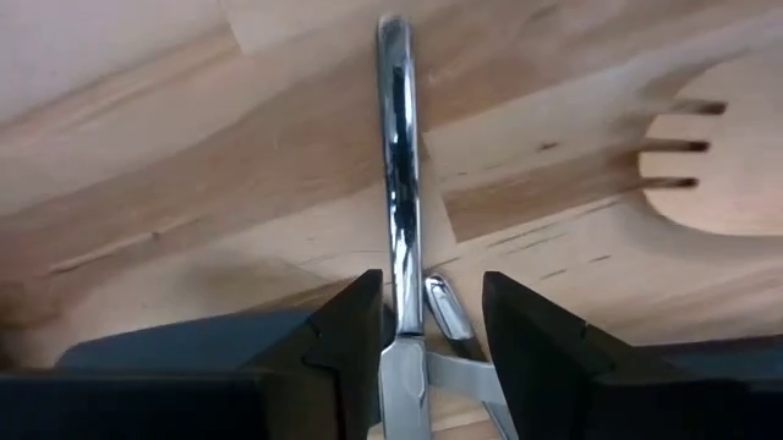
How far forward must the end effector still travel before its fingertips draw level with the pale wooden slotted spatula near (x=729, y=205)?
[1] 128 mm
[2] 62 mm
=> [2]
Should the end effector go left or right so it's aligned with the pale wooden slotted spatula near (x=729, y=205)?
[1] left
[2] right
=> [2]
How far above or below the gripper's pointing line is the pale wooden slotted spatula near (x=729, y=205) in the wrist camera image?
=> Up: 6 mm
